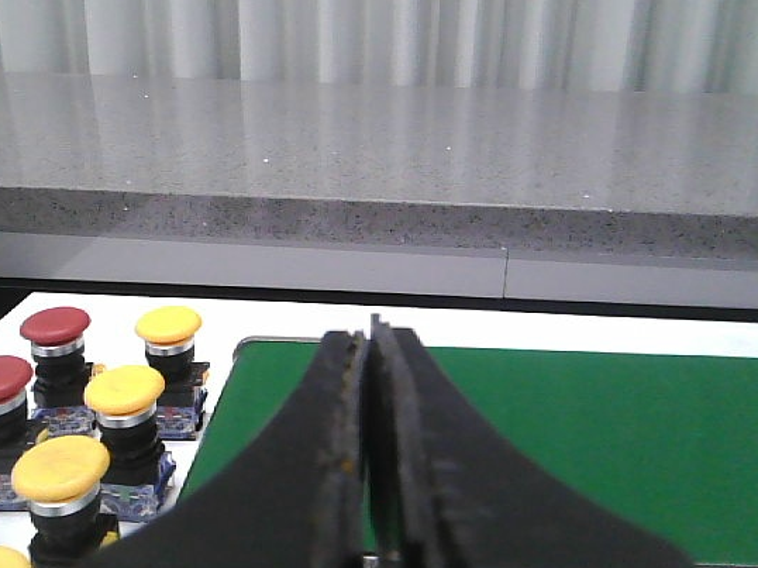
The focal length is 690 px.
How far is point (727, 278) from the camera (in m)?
0.585
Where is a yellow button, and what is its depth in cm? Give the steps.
Pixel: (58, 471)
Opposite edges: (13, 469), (106, 469)
Apparent span = 106 - 13 = 93 px
True span ≈ 3.7 cm
Distance from the camera = focal length * true span / apparent span = 690 * 3.7 / 93 = 27.5 cm
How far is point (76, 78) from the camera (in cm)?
117.0
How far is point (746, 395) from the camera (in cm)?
36.0
